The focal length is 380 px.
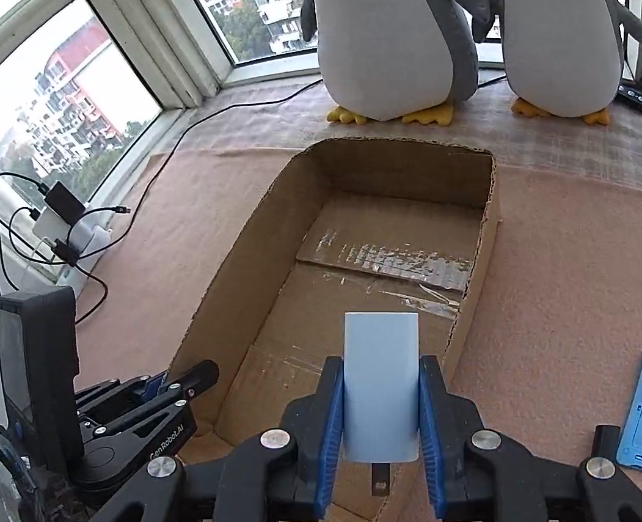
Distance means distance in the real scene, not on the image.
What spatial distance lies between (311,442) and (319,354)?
0.626ft

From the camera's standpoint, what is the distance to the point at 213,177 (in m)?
0.47

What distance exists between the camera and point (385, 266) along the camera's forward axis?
28.3 centimetres

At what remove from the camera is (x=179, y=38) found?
54.1 cm

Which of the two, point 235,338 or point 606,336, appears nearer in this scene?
point 606,336

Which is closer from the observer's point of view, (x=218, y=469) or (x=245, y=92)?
(x=218, y=469)

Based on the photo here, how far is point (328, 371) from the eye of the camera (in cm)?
10.7

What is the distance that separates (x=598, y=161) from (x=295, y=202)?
0.899 feet

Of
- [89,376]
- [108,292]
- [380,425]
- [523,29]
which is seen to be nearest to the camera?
[380,425]

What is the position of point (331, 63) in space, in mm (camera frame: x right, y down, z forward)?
(5, -212, 369)

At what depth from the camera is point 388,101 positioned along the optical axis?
1.202 feet

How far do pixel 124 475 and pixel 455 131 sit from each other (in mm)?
383

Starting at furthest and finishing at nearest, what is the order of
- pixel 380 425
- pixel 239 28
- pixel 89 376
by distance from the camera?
pixel 239 28
pixel 89 376
pixel 380 425

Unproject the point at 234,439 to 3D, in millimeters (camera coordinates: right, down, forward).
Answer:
(-69, 131, 255)

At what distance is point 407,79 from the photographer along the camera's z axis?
1.113 feet

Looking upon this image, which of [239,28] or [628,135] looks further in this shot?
[239,28]

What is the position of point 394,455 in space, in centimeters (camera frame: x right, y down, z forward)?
(2.0, 5.6, 9.7)

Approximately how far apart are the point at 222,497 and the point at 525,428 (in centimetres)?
19.7

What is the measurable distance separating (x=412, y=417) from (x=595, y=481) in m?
0.06

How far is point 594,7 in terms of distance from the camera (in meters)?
0.20

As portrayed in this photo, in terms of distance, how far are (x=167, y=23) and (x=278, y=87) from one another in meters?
0.24

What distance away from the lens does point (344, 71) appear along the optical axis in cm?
36.5

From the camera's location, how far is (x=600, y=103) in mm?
263
